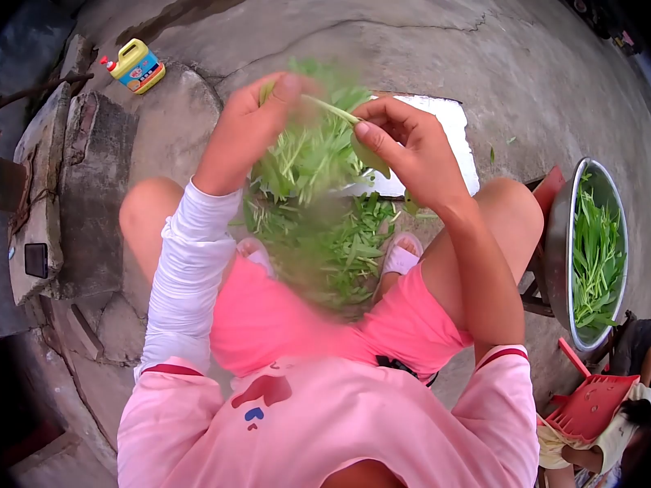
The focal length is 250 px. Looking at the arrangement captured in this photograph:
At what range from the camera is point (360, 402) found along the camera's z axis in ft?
0.745

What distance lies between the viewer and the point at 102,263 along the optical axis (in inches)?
19.49

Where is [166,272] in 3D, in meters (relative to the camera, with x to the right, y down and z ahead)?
(-0.161, 0.029, 0.215)

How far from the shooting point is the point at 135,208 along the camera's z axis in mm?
242

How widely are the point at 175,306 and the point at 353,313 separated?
0.519 m

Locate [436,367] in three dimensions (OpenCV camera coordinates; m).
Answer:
(0.194, 0.212, 0.360)

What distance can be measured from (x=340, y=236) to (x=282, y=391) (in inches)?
16.95

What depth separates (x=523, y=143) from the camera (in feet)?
2.039

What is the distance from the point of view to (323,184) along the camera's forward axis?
19.40 inches

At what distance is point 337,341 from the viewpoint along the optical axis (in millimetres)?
392

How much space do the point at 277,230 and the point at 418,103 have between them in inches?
21.73

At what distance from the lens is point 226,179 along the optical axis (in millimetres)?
188

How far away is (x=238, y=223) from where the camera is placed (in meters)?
0.639

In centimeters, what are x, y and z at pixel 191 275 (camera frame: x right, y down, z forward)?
(-13.0, 3.1, 21.5)

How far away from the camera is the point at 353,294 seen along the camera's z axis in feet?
2.127
